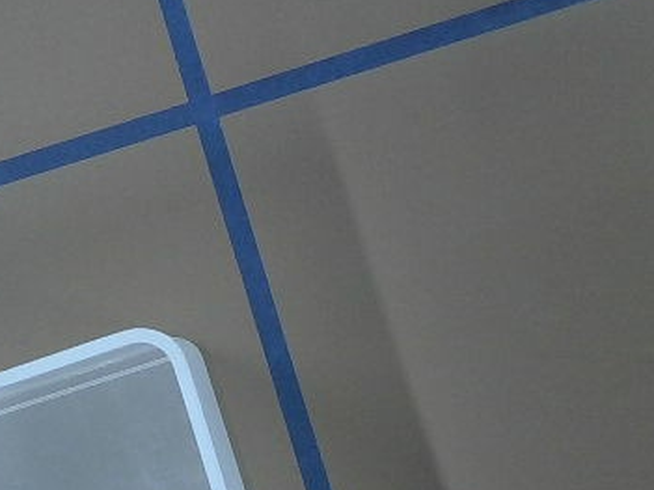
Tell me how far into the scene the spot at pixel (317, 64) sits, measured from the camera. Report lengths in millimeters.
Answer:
362 mm
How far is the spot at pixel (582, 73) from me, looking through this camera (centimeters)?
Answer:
36.4 cm
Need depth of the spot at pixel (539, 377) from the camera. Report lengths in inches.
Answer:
14.2 in
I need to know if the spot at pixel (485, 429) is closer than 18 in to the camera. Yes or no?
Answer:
yes
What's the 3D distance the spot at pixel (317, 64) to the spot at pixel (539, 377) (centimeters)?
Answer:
15.7 cm
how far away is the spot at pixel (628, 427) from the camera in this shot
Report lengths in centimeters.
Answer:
36.1 cm
